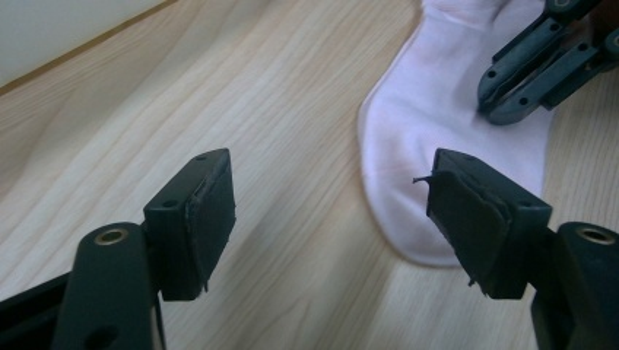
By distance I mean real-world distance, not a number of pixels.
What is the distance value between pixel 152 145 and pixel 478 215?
121 mm

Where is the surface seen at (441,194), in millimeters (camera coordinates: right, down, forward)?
(38, 6, 91)

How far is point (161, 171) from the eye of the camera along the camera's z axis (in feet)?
0.412

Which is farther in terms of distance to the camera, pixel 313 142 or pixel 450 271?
pixel 313 142

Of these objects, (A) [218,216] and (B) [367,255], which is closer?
(A) [218,216]

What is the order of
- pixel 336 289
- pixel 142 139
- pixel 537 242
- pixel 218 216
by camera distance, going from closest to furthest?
pixel 537 242 → pixel 218 216 → pixel 336 289 → pixel 142 139

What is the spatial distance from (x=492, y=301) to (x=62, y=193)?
164mm

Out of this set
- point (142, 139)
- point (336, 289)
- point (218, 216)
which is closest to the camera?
point (218, 216)

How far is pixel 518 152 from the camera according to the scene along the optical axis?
14.7cm

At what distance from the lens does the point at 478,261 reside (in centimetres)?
7.0

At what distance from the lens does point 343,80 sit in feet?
0.522

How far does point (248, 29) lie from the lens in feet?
0.557

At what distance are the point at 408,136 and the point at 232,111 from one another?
7.7cm

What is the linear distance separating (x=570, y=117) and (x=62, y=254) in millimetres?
234

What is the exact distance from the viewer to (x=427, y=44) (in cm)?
16.6

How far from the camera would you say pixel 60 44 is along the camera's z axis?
5.50 inches

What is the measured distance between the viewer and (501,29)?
0.176 metres

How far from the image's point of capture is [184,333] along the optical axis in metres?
0.100

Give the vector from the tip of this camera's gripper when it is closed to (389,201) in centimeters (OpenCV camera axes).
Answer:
(2.0, 0.8, 0.8)

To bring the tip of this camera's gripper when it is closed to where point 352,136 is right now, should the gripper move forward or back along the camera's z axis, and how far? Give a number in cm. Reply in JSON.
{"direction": "forward", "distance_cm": 3.2}

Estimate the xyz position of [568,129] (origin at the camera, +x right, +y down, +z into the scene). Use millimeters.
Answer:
(132, -24, 160)

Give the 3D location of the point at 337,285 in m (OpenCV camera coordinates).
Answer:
(0.010, 0.039, 0.112)

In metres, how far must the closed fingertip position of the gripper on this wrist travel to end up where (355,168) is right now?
0.026

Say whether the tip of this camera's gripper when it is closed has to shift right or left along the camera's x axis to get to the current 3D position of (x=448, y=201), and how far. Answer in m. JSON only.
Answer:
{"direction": "right", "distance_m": 0.028}

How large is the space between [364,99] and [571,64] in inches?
3.22

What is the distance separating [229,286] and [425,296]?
2.72 inches

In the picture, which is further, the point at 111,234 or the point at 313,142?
the point at 313,142
